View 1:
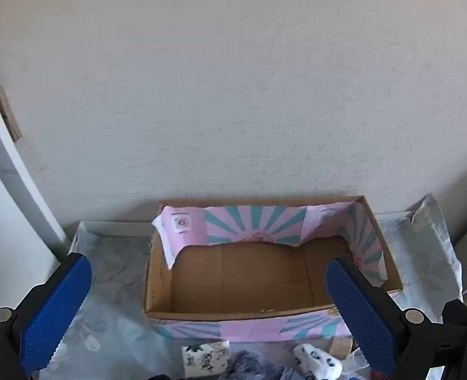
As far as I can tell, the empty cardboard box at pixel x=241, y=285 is 40 cm from the camera.
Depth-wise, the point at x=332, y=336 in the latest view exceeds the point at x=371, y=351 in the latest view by 27 cm.
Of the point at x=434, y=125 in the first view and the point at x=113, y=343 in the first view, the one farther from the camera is the point at x=434, y=125 in the first view.
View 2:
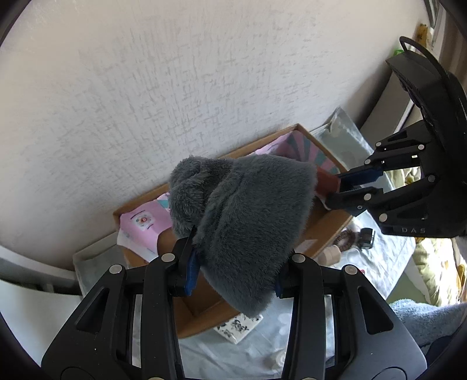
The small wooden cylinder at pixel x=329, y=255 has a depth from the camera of 25 cm.
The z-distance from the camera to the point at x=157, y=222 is 25 cm.
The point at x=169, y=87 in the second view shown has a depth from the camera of 13 cm.
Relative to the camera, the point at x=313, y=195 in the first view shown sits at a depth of 45 cm.
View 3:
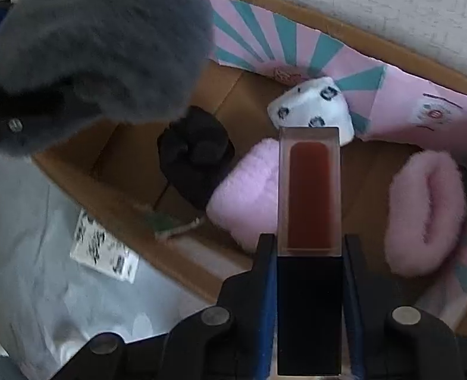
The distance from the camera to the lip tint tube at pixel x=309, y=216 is 11 cm.
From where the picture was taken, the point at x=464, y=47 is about 15 cm away.
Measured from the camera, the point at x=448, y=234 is 19 cm away.
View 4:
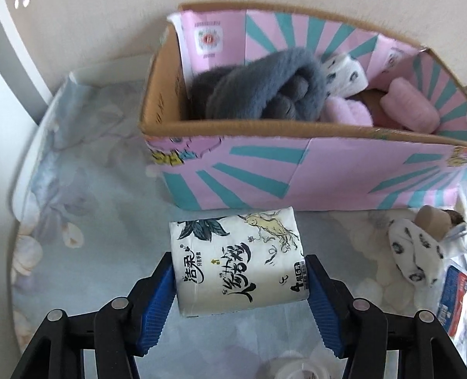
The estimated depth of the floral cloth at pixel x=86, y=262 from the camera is 18 cm.
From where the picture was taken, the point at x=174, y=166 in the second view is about 21 cm away.
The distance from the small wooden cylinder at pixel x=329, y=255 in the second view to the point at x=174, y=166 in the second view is 27 cm.
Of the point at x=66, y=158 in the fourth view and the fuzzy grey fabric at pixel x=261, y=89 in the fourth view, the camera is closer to the fuzzy grey fabric at pixel x=261, y=89 in the fourth view.
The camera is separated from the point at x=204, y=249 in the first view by 44 cm.
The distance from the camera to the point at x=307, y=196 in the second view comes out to 9 cm.
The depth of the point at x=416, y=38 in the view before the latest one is 16 cm.
